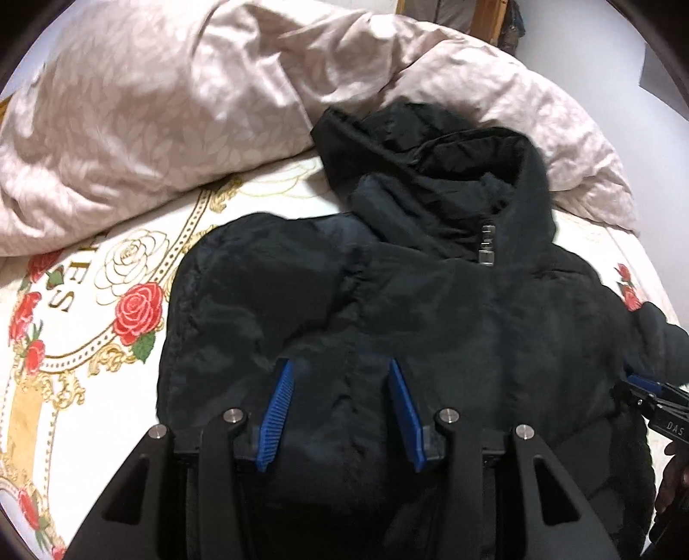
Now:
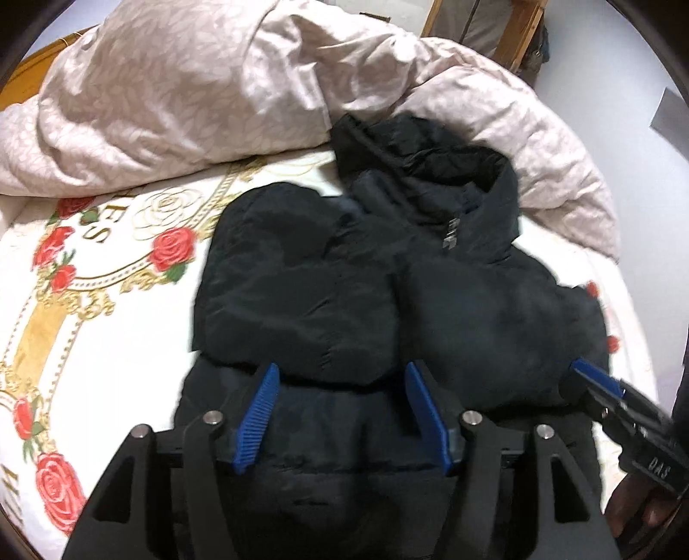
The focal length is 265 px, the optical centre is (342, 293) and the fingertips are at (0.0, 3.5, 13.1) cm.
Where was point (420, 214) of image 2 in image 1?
[446, 225]
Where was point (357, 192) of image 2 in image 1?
[358, 207]
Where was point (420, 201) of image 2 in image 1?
[442, 207]
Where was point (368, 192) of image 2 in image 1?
[373, 205]
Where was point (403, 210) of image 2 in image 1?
[422, 223]
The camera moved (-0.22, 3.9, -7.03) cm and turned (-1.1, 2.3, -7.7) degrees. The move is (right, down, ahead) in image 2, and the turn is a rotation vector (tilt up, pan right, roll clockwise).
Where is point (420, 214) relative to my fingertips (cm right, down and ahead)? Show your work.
Match in image 1: (446, 225)
Lens distortion: small
Corrected for the turn = (446, 225) rotated by (1.1, -2.3, 7.7) degrees = (443, 234)
Parallax in x = 443 - 420 = 23 px
Pixels from centre = 443 - 342 = 101 px
Depth = (focal length * move right - pixels from centre * move ahead) / parallax = (265 * (-0.22) - 101 * (-7.03)) / 23 = (-58.3 - (-710.03)) / 23 = 651.73 / 23 = 28.3 cm
Right of the camera ≈ 9.0 cm
Down from the camera ≈ -9.0 cm
Offset = (right, down, depth) - fingertips = (9.0, -9.0, 28.3) - (0.0, 3.5, 13.1) = (9.0, -12.5, 15.2) cm
If I closed now, would that point be between the fingertips? no
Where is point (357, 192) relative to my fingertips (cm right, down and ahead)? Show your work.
Match in image 1: (358, 207)
Lens distortion: too large to triangulate
Estimated depth ≈ 29.0 cm
Right of the camera ≈ 1.8 cm
Down from the camera ≈ -11.7 cm
Offset = (right, down, depth) - fingertips = (1.8, -11.7, 29.0) - (0.0, 3.5, 13.1) = (1.8, -15.2, 15.9) cm
If I closed now, would that point be between the fingertips? no
